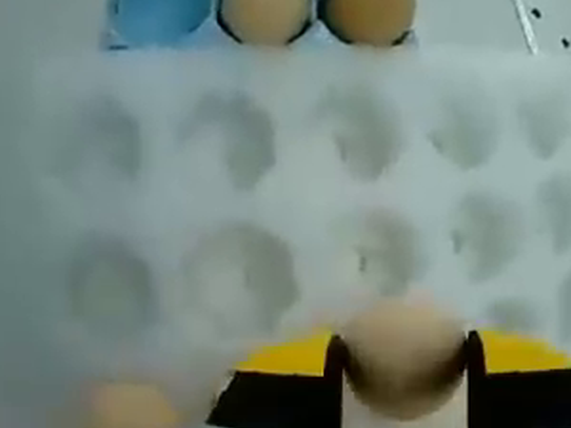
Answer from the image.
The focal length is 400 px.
**distance camera point column 393, row 274
I need it in centimetres. Number only.**
15.6

**How much farther off is point column 446, row 25 than point column 402, row 145? I need it in centimetres. Number only.**
4.6

**depth from camera for point column 474, row 37
I need it in centimetres. Number only.**
21.1

**Estimate how far from the lens point column 436, row 242 is. I need it in centimetres. Number only.**
16.1

**depth of point column 176, row 48
I need it in centimetres. Number only.**
15.1

**Along the viewing direction, how far away is point column 164, row 347? I need it in centimetres. Number only.**
13.6

